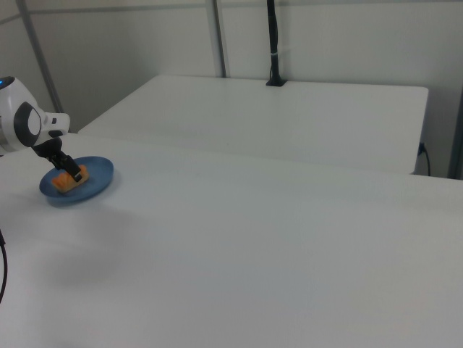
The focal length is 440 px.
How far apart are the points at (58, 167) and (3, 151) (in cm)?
29.4
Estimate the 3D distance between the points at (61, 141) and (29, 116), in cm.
18.9
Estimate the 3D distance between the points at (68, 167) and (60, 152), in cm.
4.7
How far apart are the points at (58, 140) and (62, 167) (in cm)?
7.9
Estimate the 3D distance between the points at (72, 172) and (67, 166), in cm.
2.6
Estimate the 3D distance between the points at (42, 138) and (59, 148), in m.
0.072
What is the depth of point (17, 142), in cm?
101.2
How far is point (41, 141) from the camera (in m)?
1.142
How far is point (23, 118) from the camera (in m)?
1.013
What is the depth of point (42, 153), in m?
1.180
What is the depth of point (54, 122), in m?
1.143
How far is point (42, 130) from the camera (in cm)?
112.3
